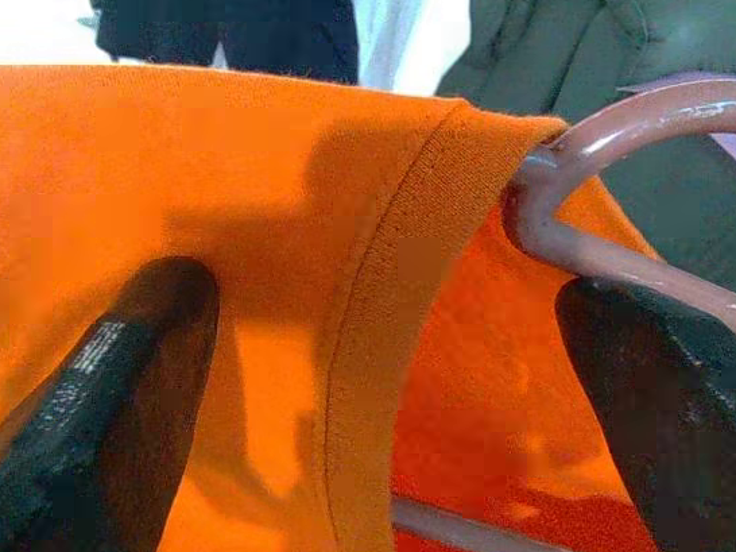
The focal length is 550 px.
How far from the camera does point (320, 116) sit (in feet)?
0.280

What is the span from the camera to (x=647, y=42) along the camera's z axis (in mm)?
910

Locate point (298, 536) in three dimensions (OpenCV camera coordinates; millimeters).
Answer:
(-15, 56, 118)

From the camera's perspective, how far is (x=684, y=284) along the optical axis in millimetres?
94

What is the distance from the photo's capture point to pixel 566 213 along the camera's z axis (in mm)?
94

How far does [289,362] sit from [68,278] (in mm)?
45

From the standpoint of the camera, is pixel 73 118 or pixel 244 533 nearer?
pixel 73 118

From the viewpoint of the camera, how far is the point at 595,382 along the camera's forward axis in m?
0.091

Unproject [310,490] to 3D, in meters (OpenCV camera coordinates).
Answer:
(-0.011, 0.042, 0.109)

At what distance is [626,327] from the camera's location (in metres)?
0.083

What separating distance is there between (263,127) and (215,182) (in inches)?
0.53

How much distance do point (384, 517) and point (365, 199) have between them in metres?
0.062

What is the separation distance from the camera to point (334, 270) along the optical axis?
91 mm

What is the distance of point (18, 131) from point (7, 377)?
0.047m

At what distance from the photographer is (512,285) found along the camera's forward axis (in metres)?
0.107

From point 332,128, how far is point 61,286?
0.198 feet

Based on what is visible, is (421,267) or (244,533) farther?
(244,533)

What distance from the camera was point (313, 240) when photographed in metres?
0.092

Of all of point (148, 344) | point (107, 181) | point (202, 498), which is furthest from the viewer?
point (202, 498)

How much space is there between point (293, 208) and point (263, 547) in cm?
8.2

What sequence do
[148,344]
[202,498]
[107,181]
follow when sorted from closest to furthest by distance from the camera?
[148,344], [107,181], [202,498]

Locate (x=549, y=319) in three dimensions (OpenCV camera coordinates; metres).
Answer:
(0.036, 0.009, 0.109)

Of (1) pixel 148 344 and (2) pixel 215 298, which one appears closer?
(1) pixel 148 344
